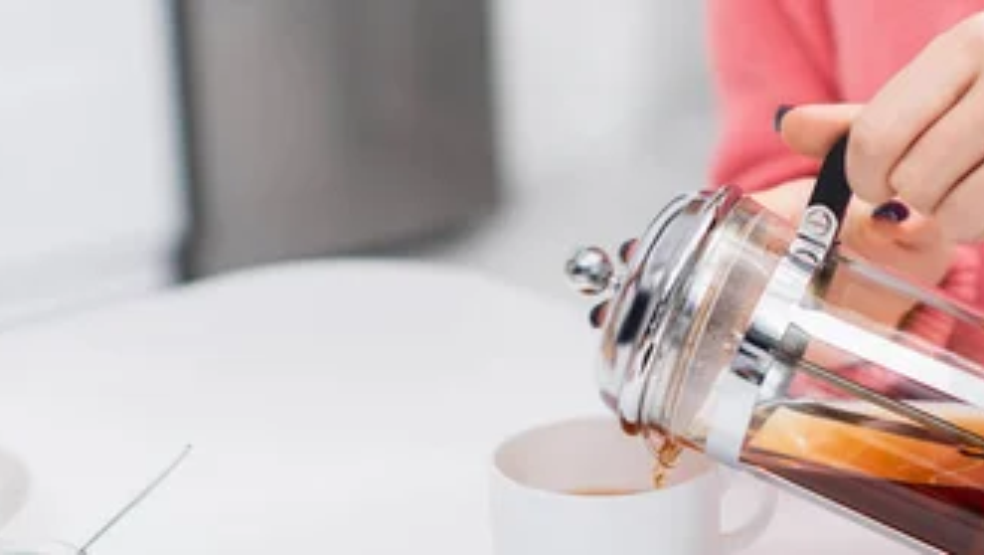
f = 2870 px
- the metal lid of french press depth value: 106.4 centimetres
